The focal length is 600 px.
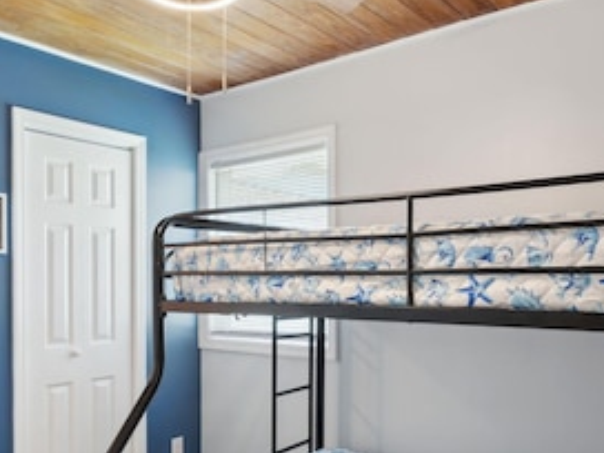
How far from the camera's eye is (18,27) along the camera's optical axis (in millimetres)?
2805

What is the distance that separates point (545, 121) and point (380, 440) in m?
1.63

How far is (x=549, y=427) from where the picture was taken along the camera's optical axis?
95.5 inches

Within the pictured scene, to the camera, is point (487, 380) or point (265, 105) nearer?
point (487, 380)

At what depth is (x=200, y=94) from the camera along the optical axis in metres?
3.79

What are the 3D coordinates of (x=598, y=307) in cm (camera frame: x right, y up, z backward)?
(63, -18, -130)

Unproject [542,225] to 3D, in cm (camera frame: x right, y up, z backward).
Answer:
(54, -1, -139)

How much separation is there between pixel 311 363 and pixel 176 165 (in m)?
1.48

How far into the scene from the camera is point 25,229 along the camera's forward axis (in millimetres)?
2884

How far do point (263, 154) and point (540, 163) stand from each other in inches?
59.7

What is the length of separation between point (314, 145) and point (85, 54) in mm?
1254

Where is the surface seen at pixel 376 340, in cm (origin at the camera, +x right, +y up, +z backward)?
(36, -57, -293)

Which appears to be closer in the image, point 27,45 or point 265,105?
point 27,45

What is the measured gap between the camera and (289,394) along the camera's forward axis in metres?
3.17

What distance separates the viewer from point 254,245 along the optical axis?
6.28ft

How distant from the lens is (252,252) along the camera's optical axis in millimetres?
1925

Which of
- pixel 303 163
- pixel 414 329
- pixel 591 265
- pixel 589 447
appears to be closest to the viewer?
pixel 591 265

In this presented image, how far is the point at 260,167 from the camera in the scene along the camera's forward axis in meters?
3.56

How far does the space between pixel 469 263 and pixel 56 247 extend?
2273mm

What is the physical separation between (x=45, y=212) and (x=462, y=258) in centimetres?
226

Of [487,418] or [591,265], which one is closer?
[591,265]

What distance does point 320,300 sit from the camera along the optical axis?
1736 mm

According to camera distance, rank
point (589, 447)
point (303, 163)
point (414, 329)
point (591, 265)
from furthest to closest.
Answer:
point (303, 163) → point (414, 329) → point (589, 447) → point (591, 265)
